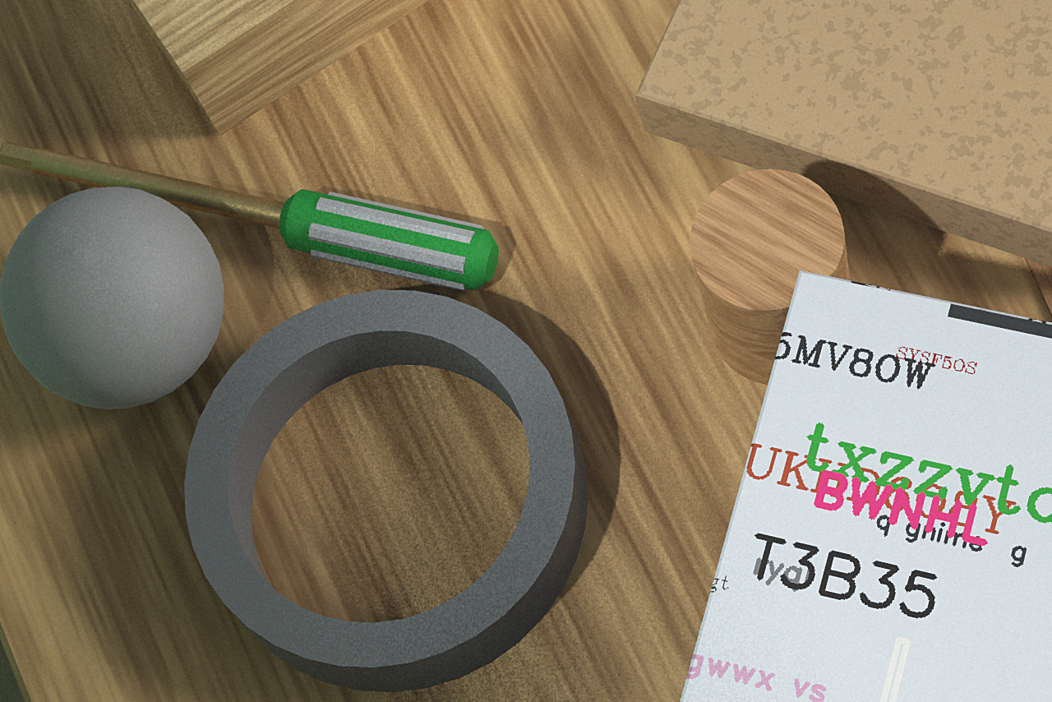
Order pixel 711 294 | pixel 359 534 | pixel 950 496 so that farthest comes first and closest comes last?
1. pixel 359 534
2. pixel 711 294
3. pixel 950 496

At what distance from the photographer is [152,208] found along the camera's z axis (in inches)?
27.26

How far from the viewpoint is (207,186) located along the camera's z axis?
2.403 ft

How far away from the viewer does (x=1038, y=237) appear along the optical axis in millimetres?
683

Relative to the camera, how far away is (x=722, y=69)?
0.706 m

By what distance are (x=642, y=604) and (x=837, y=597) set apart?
0.089 meters

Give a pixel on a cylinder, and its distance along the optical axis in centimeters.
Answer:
(761,260), 65.7 centimeters

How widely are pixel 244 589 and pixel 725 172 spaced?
0.167 m

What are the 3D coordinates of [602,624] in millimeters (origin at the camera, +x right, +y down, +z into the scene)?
(19, 68, 683)

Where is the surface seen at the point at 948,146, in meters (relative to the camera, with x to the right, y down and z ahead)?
(0.105, -0.051, 0.688)

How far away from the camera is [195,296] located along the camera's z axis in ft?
2.260

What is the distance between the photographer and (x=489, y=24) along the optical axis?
75.0 cm

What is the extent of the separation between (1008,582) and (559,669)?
129 mm

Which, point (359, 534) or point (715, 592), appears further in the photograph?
point (359, 534)

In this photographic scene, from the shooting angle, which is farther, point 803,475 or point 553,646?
point 553,646

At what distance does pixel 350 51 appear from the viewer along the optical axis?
29.66 inches

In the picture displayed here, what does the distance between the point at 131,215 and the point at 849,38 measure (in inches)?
7.36

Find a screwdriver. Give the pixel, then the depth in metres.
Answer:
(306, 220), 0.718 metres

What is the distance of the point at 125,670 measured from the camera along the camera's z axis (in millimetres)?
698
